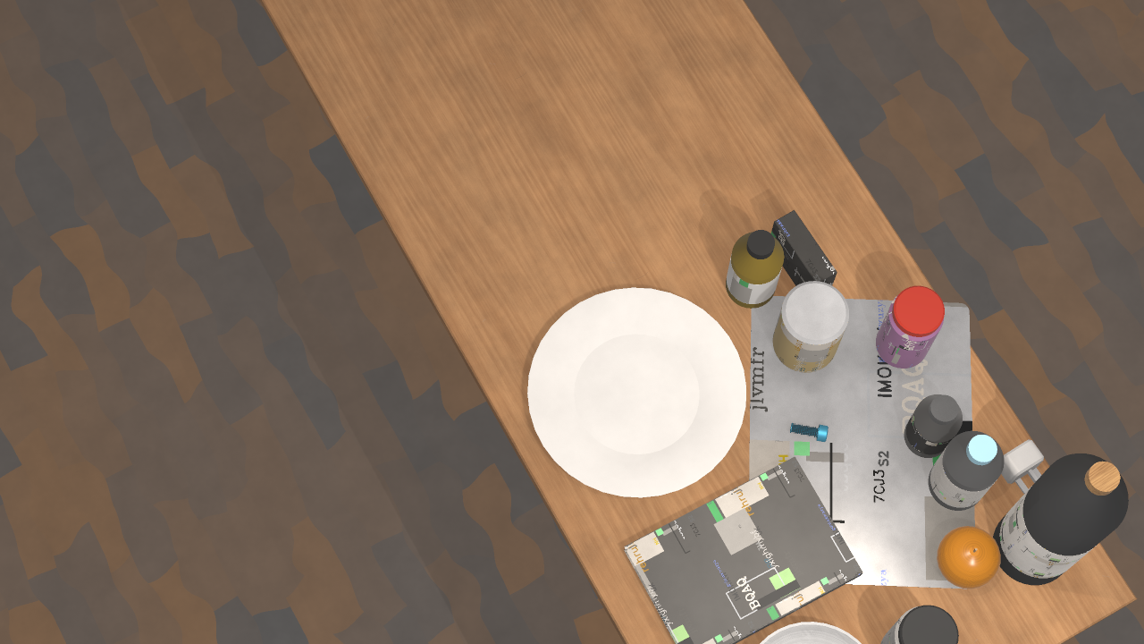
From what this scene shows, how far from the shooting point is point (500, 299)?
7.389 feet

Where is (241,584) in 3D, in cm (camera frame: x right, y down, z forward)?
(-48.8, 38.7, 288.0)

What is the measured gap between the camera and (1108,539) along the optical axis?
2900 mm

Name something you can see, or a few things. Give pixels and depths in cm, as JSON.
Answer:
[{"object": "plate", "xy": [636, 392], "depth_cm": 221.2}]

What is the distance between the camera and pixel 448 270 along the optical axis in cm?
226.4

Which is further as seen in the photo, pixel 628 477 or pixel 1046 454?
pixel 1046 454

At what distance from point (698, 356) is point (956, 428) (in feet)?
0.994

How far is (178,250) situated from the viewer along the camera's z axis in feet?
10.006

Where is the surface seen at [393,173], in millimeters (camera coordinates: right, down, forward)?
(-211, -176, 2303)

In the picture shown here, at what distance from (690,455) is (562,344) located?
193mm

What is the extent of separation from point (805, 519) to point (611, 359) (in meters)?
0.285

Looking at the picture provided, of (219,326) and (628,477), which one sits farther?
(219,326)

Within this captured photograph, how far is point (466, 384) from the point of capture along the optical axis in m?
2.979

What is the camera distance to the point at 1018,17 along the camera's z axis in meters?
3.179

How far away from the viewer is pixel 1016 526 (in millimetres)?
2041

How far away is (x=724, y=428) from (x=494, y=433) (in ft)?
2.689

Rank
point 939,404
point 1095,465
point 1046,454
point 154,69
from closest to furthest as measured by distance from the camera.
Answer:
1. point 1095,465
2. point 939,404
3. point 1046,454
4. point 154,69

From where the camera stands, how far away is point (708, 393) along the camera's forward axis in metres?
2.208
